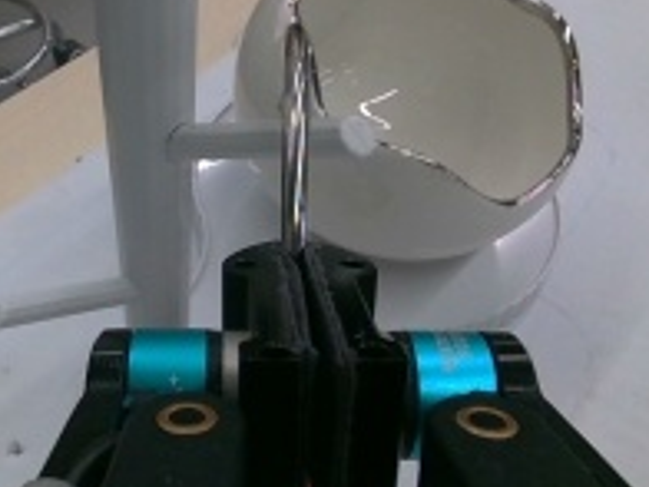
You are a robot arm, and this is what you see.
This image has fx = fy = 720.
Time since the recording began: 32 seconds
How much distance lies between the spot at pixel (624, 91) and the post located at (144, 87), point to point?
approx 14.3 inches

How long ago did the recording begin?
32 seconds

how far past the spot at pixel (263, 154) is the spot at pixel (557, 263), depth-wise
by 8.0 inches

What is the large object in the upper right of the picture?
It is a white bowl with a wavy, silver-coloured rim.

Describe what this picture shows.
A black gripper with turquoise parts holds a thin, curved piece of shiny metal near a white post with pegs and a white bowl with a silver edge.

What's the range from the camera to the post located at (144, 87)?
That's 5.7 inches.

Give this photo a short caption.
Gripper holding curved metal by a bowl

